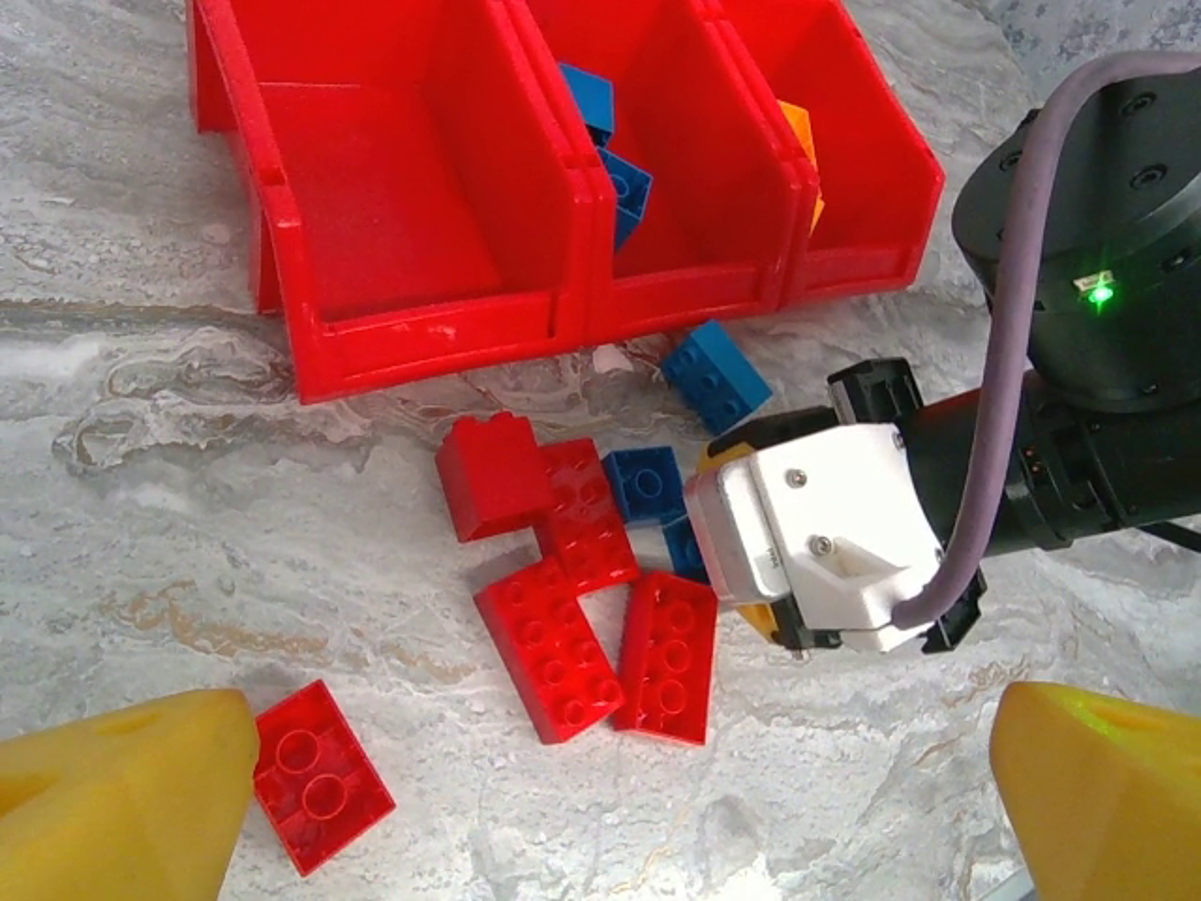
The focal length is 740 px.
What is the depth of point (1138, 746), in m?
0.071
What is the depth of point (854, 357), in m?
0.445
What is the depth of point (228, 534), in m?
0.260
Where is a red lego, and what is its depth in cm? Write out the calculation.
Position in the image: (668, 637)
Edge pixels: (659, 734), (675, 577)
Size in pixels = √((675 - 659)² + (734 - 577)²) = 158 px
True size ≈ 6.2 cm
Distance from the camera = focal length · true size / size in pixels = 740 · 6.2 / 158 = 29.0 cm
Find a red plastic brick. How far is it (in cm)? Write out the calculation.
Position in the image: (319, 789)
Edge pixels: (270, 708), (349, 842)
Size in pixels = √((349 - 270)² + (842 - 708)²) = 156 px
True size ≈ 4.8 cm
Distance from the camera = focal length · true size / size in pixels = 740 · 4.8 / 156 = 22.8 cm
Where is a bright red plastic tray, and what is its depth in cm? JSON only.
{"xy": [432, 188], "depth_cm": 35.4}
